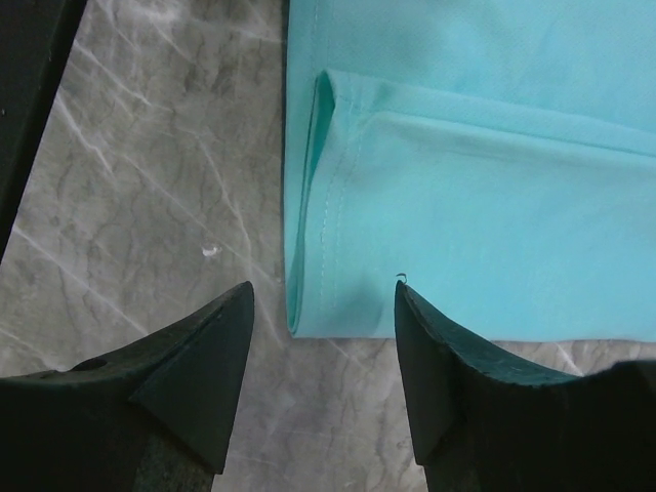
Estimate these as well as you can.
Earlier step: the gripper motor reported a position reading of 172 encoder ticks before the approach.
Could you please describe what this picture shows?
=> Two dark gripper fingers are positioned over a grey marble-patterned surface, near a folded piece of turquoise fabric with stitched seams, with a dark object at the upper left edge.
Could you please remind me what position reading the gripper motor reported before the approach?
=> The gripper motor reported a position reading of 172 encoder ticks.
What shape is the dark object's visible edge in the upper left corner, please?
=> Its visible edge is a straight, slanted line.
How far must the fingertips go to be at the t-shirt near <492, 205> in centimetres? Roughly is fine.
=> 9 centimetres
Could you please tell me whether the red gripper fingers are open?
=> They are open, but black, not red.
